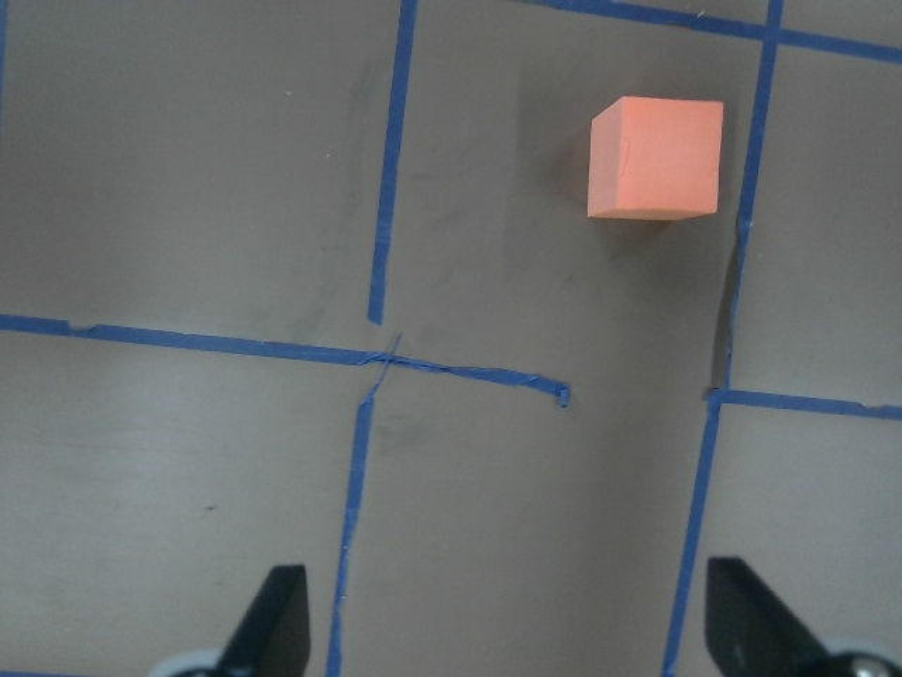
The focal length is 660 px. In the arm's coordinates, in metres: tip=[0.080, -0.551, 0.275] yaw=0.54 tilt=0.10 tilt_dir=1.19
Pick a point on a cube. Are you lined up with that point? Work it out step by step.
Cube: at (656, 147)
Where the gripper would land: (438, 405)
Error right in the image ~ 0.121 m
Error up in the image ~ 0.153 m
Image right, in the arm's axes = (cos(yaw), sin(yaw)) = (cos(0.54), sin(0.54)) = (0.858, 0.514)
Image up, in the arm's axes = (-sin(yaw), cos(yaw)) = (-0.514, 0.858)
Move = error right * image right + error up * image up = 0.121 * (0.858, 0.514) + 0.153 * (-0.514, 0.858) = (0.025, 0.193) m
Target = tip + move = (0.080, -0.551) + (0.025, 0.193) = (0.105, -0.358) m
Length of the move = sqrt(0.025**2 + 0.193**2) = 0.195 m
Lined up (within 0.02 m)? 0.195 >= 0.02, so no
